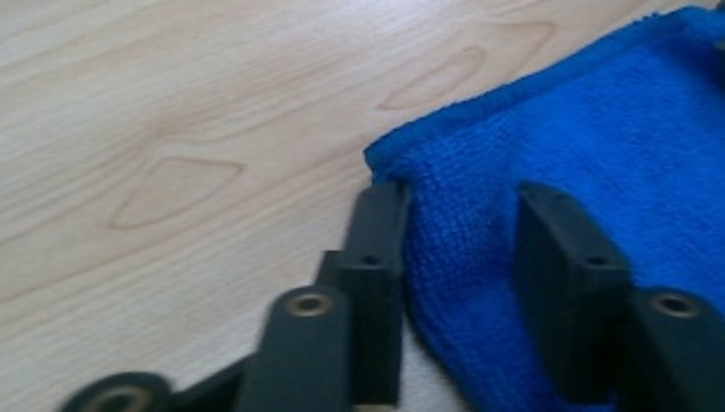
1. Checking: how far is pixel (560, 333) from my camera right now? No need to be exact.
73 mm.
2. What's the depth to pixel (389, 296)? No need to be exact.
72 mm.
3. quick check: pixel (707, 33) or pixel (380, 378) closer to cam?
Pixel (380, 378).
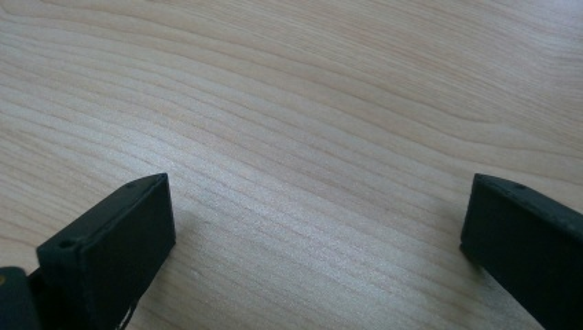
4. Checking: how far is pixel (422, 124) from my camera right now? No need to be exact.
117 mm.
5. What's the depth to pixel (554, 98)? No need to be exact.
122 mm.
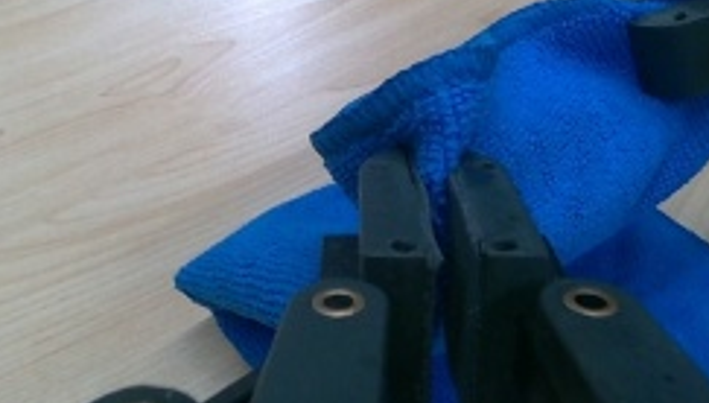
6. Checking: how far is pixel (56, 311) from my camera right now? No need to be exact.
192 mm.
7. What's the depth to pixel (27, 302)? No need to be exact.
193 mm.
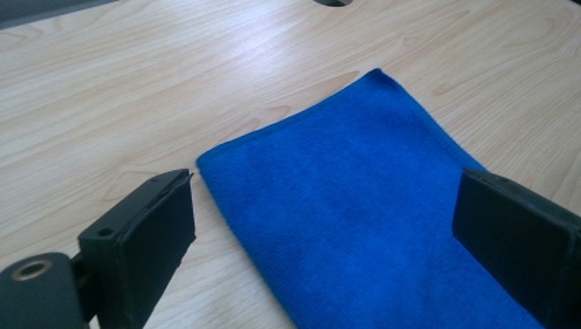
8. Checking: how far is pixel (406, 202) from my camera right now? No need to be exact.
182 mm.
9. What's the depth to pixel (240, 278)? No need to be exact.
150 mm.
